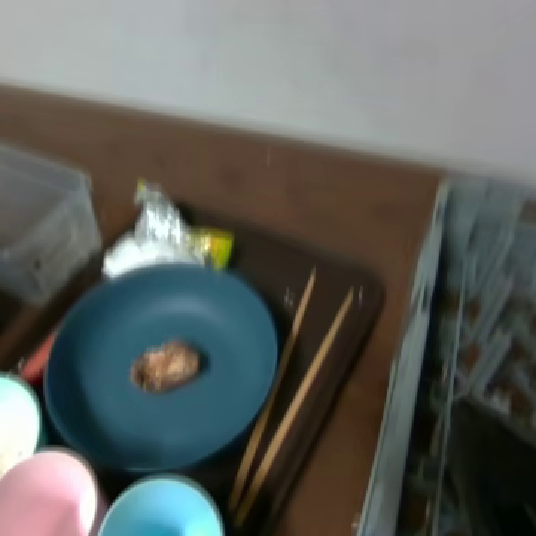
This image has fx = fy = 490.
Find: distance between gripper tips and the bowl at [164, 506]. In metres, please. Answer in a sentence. The bowl at [164, 506] sits 0.246 metres from the gripper's fingertips.
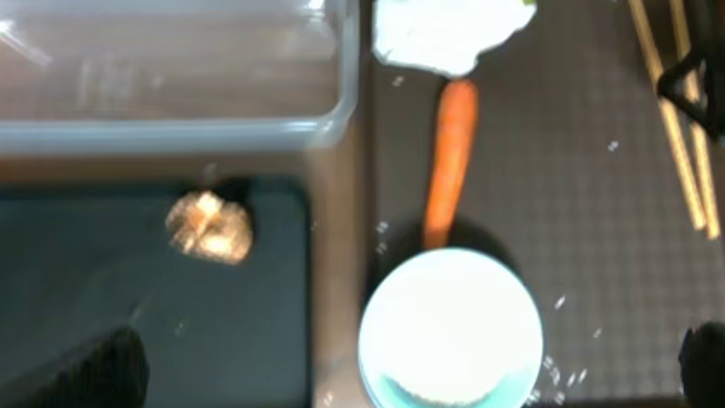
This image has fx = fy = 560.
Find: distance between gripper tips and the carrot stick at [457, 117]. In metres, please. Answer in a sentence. The carrot stick at [457, 117] sits 0.332 metres from the gripper's fingertips.
